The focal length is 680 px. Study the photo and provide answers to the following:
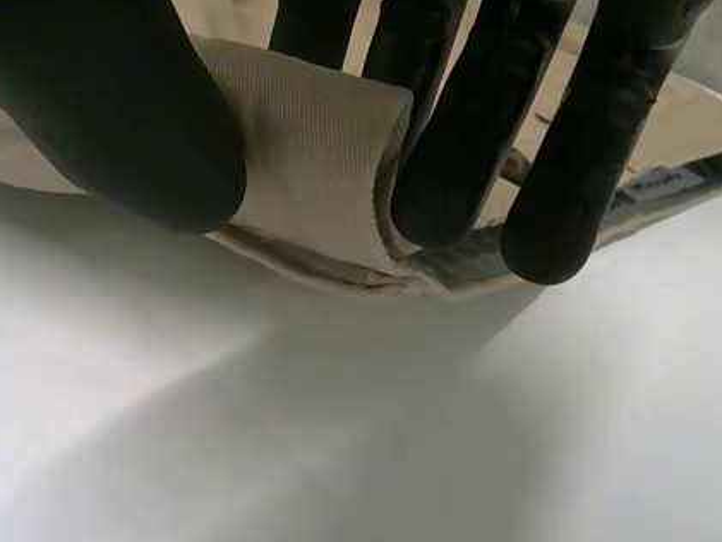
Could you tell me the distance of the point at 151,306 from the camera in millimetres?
181

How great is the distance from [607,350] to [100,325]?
0.157m

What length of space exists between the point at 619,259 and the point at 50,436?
0.221 meters

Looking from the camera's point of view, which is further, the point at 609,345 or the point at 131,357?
the point at 609,345

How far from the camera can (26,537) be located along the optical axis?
0.125 metres

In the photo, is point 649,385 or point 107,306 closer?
point 107,306

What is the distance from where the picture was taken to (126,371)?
0.163 m

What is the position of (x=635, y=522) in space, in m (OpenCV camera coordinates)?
(0.068, 0.062, 0.169)

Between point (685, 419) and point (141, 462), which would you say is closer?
point (141, 462)

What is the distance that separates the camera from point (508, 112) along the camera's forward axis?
12.3 centimetres

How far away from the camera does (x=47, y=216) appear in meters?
0.197

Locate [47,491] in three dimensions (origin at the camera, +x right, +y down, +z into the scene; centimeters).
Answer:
(-6.3, 4.4, 13.4)

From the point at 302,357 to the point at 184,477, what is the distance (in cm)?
4.9

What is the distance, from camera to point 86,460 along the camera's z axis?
142 mm

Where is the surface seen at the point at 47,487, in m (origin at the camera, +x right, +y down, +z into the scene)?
(-0.064, 0.044, 0.134)

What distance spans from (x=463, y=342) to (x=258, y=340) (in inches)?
2.51

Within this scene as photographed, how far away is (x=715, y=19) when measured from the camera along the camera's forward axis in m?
0.550

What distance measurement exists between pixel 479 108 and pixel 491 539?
9.5 centimetres

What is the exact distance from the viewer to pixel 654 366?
224mm

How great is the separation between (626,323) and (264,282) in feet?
0.422

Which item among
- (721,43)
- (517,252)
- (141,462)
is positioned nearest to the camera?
(517,252)

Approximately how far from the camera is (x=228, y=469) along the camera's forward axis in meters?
0.150

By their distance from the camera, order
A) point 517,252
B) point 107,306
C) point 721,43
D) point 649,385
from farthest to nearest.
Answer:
1. point 721,43
2. point 649,385
3. point 107,306
4. point 517,252
